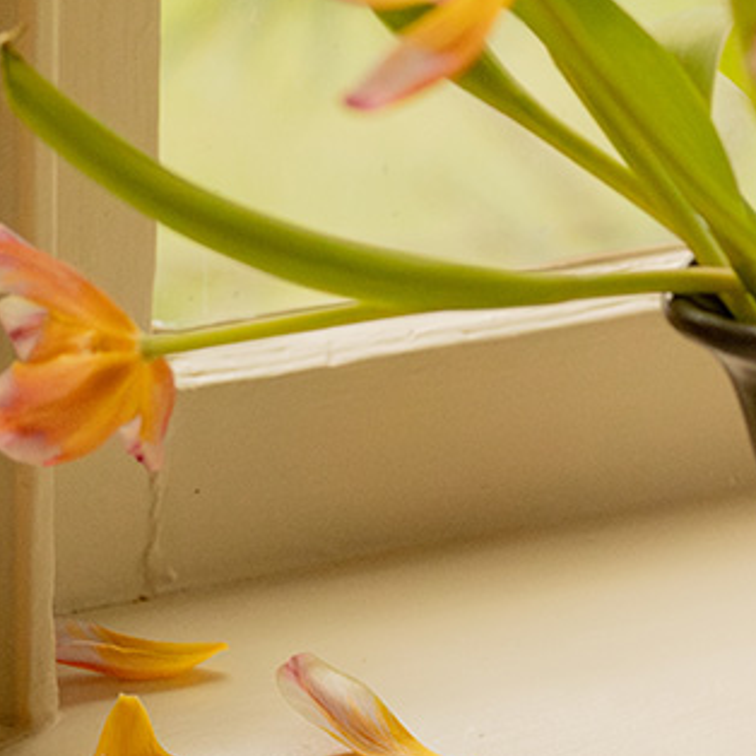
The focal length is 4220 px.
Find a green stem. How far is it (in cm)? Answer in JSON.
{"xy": [379, 314], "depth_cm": 83.0}
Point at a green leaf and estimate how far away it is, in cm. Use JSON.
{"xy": [263, 229], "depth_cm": 81.5}
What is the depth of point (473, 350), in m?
1.11
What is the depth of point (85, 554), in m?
1.06
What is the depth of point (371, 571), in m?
1.09
